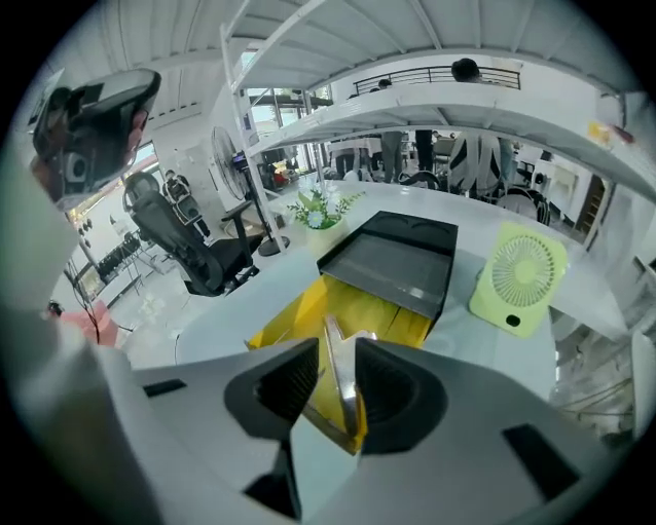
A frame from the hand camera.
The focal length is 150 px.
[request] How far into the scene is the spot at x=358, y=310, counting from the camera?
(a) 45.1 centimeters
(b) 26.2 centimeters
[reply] (b) 26.2 centimeters
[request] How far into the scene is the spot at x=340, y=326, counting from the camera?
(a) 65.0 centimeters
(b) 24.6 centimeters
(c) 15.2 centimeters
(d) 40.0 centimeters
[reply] (b) 24.6 centimeters
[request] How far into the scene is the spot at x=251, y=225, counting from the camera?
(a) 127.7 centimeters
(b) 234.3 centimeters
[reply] (b) 234.3 centimeters
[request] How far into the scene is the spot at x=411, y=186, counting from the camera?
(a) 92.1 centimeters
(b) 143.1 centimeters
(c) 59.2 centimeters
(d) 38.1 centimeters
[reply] (a) 92.1 centimeters
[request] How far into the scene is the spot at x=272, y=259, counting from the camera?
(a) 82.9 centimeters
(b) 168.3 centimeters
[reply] (b) 168.3 centimeters
